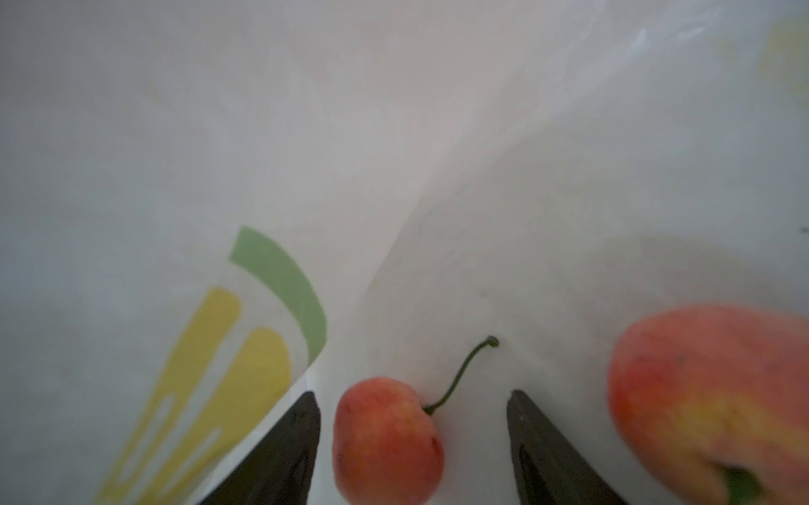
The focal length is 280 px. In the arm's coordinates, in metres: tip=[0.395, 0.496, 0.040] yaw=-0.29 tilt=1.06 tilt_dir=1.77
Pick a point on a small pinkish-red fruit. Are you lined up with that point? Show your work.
Small pinkish-red fruit: pixel (388, 439)
Where the gripper would land if lowered vertically: (455, 402)
Offset right in the picture ≈ -0.011 m
Offset up in the picture ≈ -0.009 m
Picture right, in the arm's axes = (cos(yaw), sin(yaw)) = (cos(-0.29), sin(-0.29)) = (0.958, -0.286)
Picture up, in the arm's axes = (-sin(yaw), cos(yaw)) = (0.286, 0.958)
Move = offset right × picture right + offset up × picture up = -0.011 × (0.958, -0.286) + (-0.009) × (0.286, 0.958) = (-0.013, -0.005) m
New position = tip + move = (0.395, 0.496) + (-0.013, -0.005) = (0.382, 0.491) m
Distance to move = √((-0.013)² + (-0.005)²) = 0.014 m
Lined up (within 0.02 m)? 0.014 < 0.02, so yes
